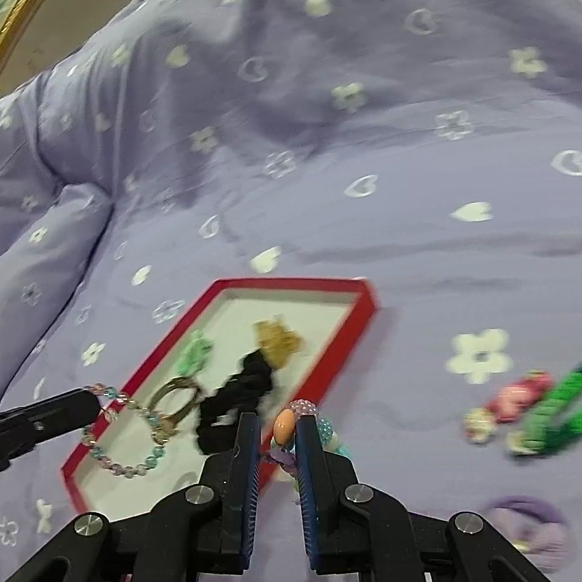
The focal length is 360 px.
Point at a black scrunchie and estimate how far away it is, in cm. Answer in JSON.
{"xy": [241, 395], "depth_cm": 26.7}
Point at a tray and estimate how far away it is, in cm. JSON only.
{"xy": [329, 312], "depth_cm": 32.0}
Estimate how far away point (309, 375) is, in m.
0.24
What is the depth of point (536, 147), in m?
0.28
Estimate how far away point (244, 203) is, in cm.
49.2
